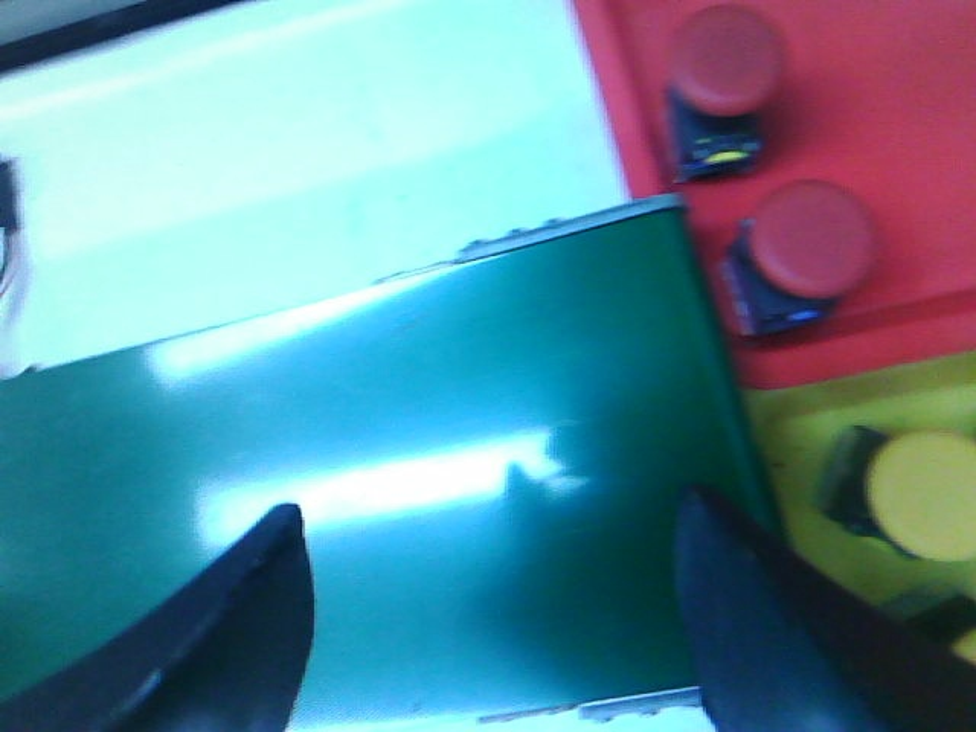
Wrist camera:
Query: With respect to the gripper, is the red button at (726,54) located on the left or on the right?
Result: right
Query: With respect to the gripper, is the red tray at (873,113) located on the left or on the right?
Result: right
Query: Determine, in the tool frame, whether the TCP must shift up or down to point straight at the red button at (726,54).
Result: up
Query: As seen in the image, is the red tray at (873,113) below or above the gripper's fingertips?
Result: above
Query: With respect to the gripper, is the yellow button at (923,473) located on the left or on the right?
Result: right
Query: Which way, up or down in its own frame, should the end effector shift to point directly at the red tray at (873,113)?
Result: up
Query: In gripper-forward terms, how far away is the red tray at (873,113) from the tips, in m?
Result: approx. 0.229 m
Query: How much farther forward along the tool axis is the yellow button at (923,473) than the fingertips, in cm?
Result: approx. 9.7 cm
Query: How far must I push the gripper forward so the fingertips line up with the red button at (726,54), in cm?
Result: approx. 16.8 cm
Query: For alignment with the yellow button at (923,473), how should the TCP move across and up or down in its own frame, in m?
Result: right by 0.124 m, down by 0.041 m
